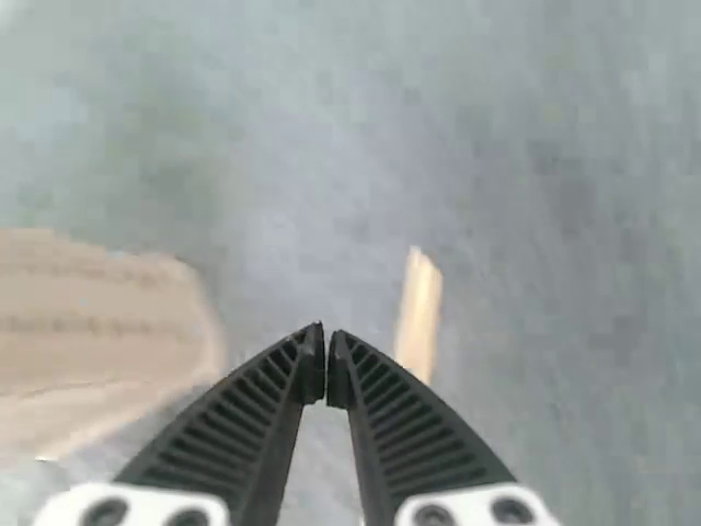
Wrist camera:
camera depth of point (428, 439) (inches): 3.5
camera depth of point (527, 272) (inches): 9.0
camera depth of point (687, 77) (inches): 8.4
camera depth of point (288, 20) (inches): 11.2
